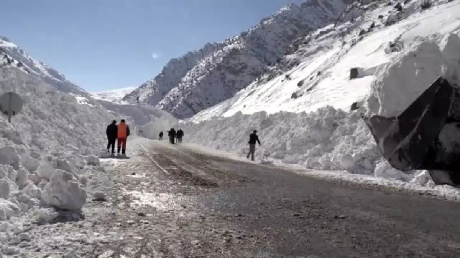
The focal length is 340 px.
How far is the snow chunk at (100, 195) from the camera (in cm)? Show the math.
Edges: (92, 196), (105, 196)
Physical size: about 26.2 cm
Size in pixels = 105 - 92 = 13 px
Depth = focal length * physical size / size in pixels = 340 * 26.2 / 13 = 685.2 cm
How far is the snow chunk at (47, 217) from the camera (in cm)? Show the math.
Edges: (33, 218), (57, 212)
Physical size: about 37.0 cm
Size in pixels = sqrt((57 - 33)^2 + (218 - 212)^2) = 25 px
Depth = focal length * physical size / size in pixels = 340 * 37.0 / 25 = 503.2 cm
